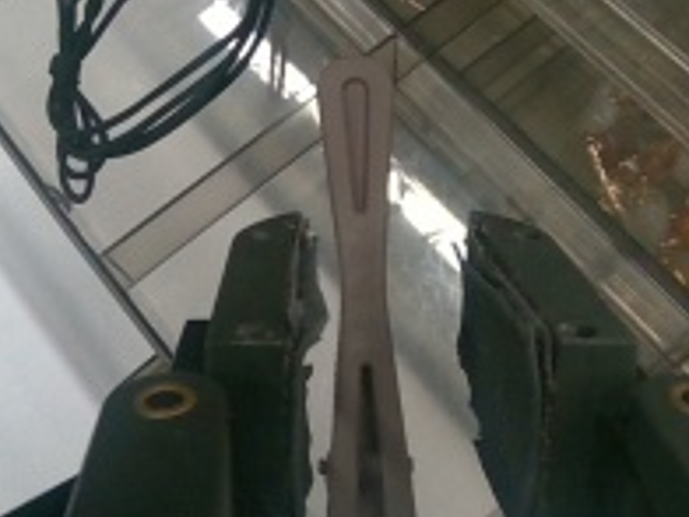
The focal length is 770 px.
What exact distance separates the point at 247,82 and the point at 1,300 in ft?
0.315

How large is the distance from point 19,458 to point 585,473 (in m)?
0.167

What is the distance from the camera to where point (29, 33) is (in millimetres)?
240

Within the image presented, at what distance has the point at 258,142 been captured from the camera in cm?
22.8

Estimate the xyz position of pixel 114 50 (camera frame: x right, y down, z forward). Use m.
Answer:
(-0.073, -0.066, 0.238)

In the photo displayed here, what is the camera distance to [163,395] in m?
0.071

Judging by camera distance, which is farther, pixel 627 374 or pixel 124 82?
pixel 124 82

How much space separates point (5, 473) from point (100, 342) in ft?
0.133

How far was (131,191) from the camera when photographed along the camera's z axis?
0.222m

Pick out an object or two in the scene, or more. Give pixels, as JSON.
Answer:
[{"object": "long flat hair clip", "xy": [356, 219]}, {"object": "black braided hair tie", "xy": [149, 43]}]

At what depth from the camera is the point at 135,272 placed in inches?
8.44

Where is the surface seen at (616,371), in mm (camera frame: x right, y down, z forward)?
(26, 11, 74)

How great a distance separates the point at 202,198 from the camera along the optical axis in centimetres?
22.2

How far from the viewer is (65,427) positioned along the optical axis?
7.90 inches

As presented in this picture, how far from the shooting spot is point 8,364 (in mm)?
206
